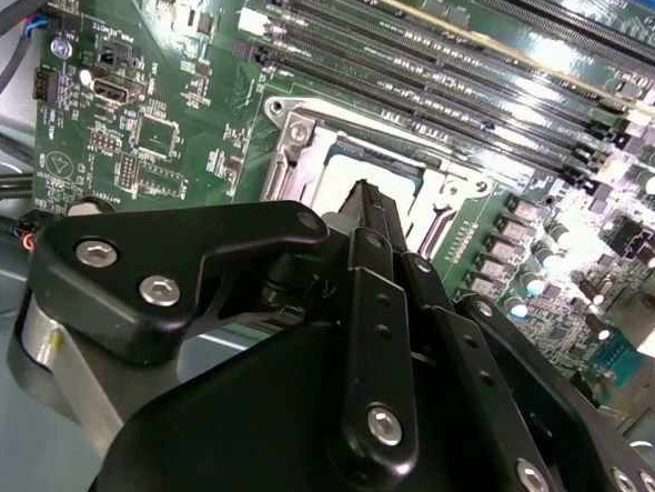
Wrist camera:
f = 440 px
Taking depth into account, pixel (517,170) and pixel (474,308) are 9.5 centimetres apart.
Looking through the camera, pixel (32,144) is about 21.4 centimetres away.
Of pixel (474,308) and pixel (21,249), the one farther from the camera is pixel (21,249).
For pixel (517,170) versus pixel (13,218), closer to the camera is pixel (517,170).
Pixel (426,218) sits 19.5 centimetres from the camera.
